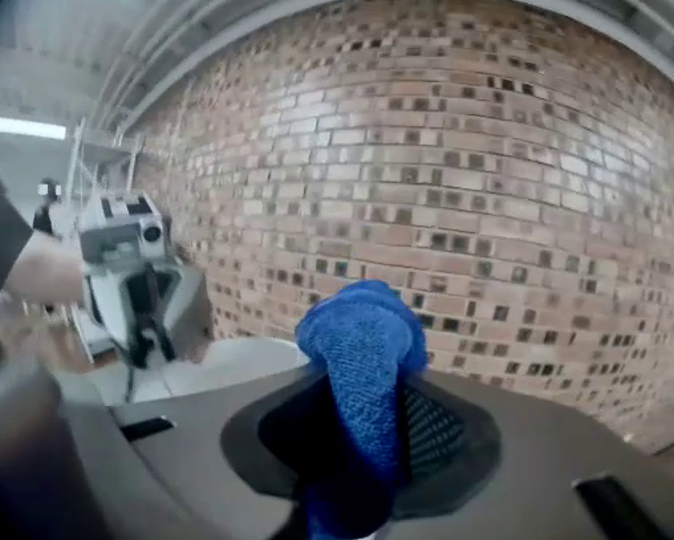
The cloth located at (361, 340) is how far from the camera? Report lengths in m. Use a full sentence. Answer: The z-distance from the camera to the cloth located at (361, 340) is 0.089m.
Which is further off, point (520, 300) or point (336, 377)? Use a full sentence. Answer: Depth comparison of point (520, 300) and point (336, 377): the farther is point (520, 300).
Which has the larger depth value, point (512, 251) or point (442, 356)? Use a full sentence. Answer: Ranking point (512, 251) and point (442, 356) by depth, the farther comes out as point (442, 356).
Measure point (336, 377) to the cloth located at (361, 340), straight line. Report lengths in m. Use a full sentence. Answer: The vector from point (336, 377) to the cloth located at (361, 340) has a length of 0.020m.
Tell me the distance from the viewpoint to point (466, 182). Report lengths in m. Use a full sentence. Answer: From the viewpoint of this photo, point (466, 182) is 0.465m away.
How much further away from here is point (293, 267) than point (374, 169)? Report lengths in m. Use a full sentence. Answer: Relative to the camera, point (293, 267) is deeper than point (374, 169) by 0.162m.
